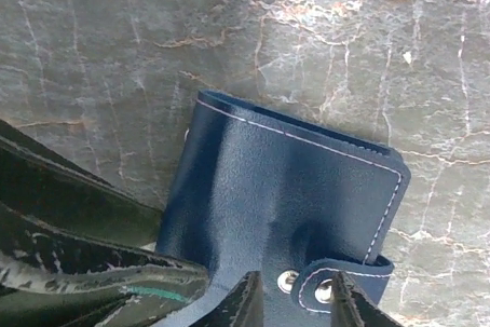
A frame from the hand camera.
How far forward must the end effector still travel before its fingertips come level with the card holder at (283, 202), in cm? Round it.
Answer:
2
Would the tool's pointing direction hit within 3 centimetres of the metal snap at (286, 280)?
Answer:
Yes
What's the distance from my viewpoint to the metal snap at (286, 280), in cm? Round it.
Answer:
16
